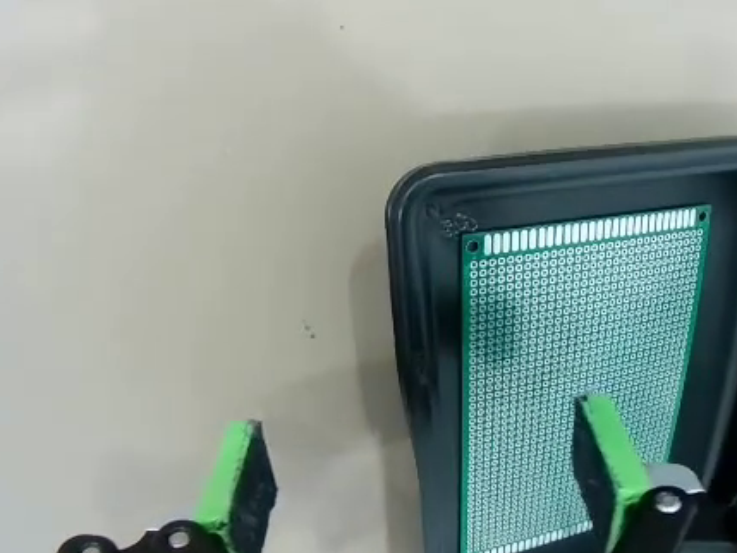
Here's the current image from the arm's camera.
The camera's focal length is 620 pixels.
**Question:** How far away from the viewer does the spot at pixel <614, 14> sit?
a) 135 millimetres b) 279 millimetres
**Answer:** a

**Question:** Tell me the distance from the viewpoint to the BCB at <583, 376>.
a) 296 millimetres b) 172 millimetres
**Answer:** b

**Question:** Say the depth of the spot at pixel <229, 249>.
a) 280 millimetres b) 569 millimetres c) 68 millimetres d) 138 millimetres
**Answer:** d

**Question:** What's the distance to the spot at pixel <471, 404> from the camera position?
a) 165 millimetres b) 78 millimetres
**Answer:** a

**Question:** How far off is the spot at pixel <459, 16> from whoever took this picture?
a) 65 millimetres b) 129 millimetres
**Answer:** b

